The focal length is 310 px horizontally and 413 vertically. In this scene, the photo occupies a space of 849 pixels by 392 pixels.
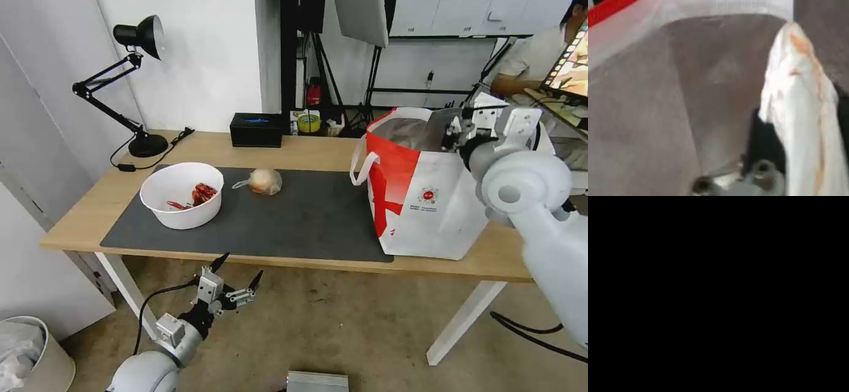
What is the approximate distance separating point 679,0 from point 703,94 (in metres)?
0.059

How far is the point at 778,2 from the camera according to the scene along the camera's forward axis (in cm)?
20.9

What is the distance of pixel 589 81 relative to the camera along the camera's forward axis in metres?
0.205

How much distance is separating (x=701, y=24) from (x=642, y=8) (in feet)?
0.128

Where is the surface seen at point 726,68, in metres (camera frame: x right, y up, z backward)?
(0.007, 0.017, -0.241)

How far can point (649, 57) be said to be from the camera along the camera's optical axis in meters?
0.225

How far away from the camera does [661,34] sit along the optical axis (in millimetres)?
226

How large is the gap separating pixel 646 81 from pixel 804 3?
0.117 m

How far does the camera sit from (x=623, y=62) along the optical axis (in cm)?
21.2

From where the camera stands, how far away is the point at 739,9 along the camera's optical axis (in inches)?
8.64

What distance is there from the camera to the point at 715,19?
22.4 centimetres

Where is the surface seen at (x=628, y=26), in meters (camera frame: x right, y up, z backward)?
(-0.055, 0.034, -0.209)

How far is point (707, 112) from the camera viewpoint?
25.6 centimetres

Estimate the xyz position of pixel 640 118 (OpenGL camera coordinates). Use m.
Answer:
(-0.053, -0.011, -0.231)

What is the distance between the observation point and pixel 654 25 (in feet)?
0.729
